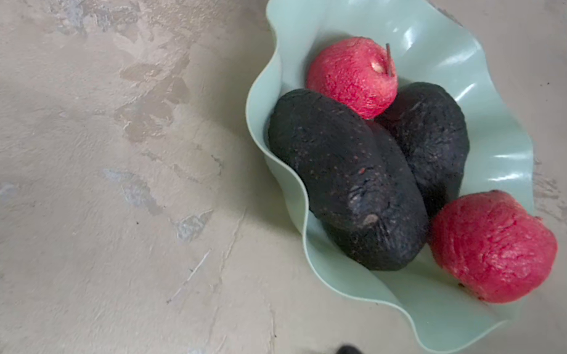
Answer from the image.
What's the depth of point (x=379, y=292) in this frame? 9.5 inches
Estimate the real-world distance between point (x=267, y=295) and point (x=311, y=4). 6.9 inches
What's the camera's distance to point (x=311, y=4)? 10.9 inches
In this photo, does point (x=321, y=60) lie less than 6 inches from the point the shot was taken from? nope
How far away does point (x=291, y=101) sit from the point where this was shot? 10.3 inches
